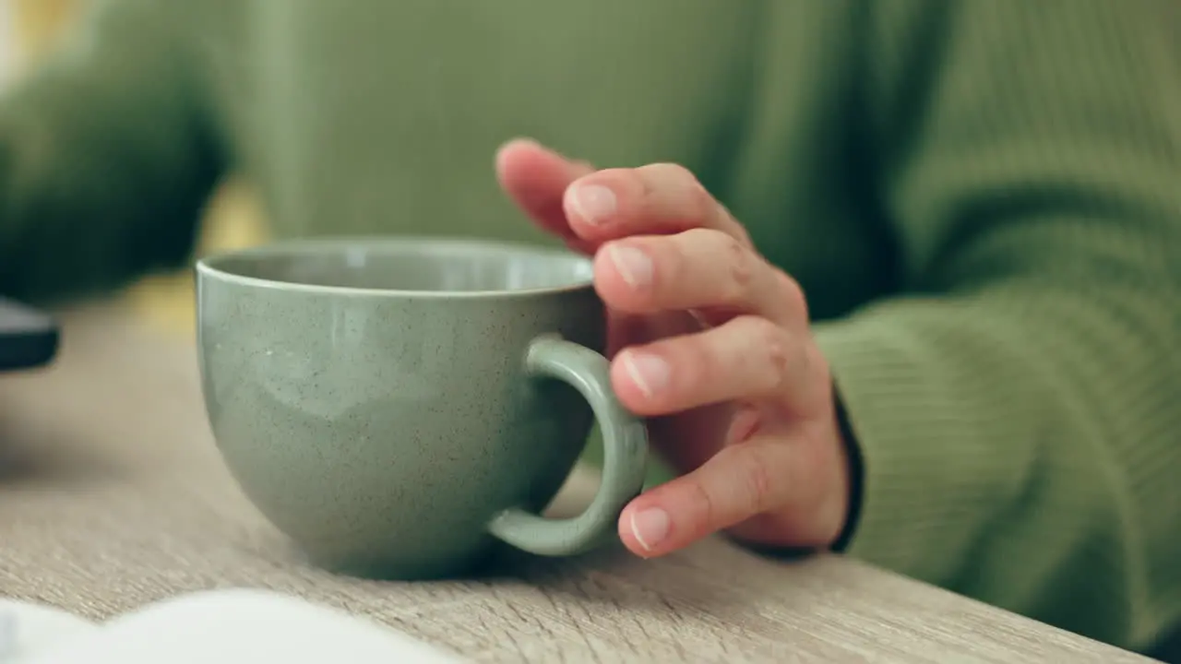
1. Tell me how long the mug rim at (390, 243) is, end to end. A rough figure will do. Use a full sentence.
The longest visible dimension of the mug rim at (390, 243) is 108 mm.
2. check: width of the mug handle at (615, 455) < 20 mm? (yes/no)
No
3. In this image, is the green ceramic mug at (413, 398) narrower than 200 mm? (yes/no)
Yes
4. Tell me the distance from the camera to the mug rim at (390, 243). A rough figure will do. Use a full sentence.
The camera is separated from the mug rim at (390, 243) by 456 mm.
5. distance from camera to the mug handle at (615, 455)? A rough figure will do. Use a full sentence.
From where the picture was taken, the mug handle at (615, 455) is about 365 mm away.
